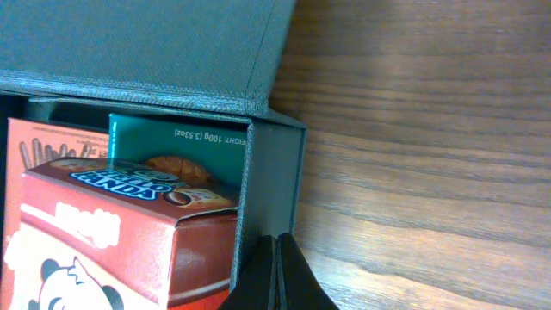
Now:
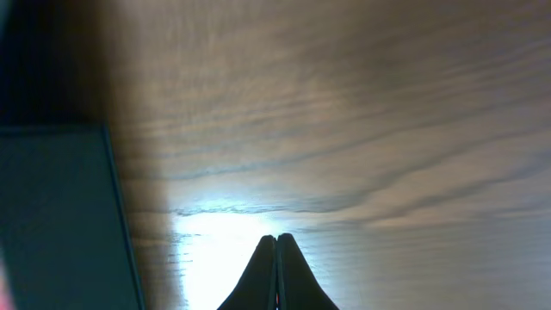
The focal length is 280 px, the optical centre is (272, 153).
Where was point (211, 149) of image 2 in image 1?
[441, 197]
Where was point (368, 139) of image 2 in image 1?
out of view
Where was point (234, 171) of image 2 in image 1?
[467, 236]
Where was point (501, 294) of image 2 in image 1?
out of view
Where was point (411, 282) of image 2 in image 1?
out of view
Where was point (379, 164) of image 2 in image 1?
out of view
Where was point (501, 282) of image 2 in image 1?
out of view
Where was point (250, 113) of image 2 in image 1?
[521, 165]
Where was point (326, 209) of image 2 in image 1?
out of view
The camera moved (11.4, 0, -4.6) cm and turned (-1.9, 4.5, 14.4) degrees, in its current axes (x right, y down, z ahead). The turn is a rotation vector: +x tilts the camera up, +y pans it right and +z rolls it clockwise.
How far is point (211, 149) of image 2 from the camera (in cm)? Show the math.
In image 1: (441, 197)
Lens distortion: small
With the camera's turn undone = (441, 197) rotated by (1.9, -4.5, -14.4) degrees = (416, 147)
Shift in x = 416 − 211 = 205 px
Pixels from centre = 416 − 272 = 144 px
Depth = (focal length × move right − pixels from centre × move ahead) / shift = (280 × 11.4 − 144 × (-4.6)) / 205 = (3192 − (-662.4)) / 205 = 3854.4 / 205 = 18.8 cm
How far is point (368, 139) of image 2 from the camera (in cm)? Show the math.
In image 1: out of view, so can't triangulate
Depth by eye ≈ 17.1 cm
